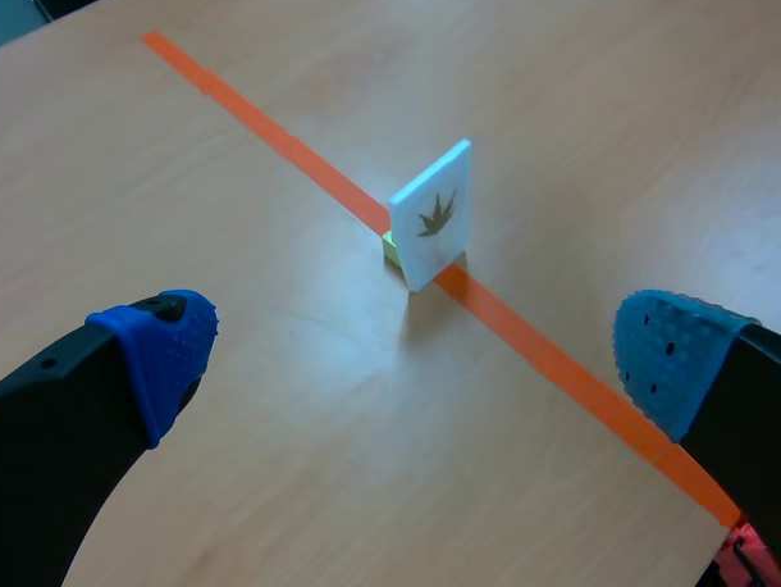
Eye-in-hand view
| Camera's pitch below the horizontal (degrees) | 62 |
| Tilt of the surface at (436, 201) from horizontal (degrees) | 82 |
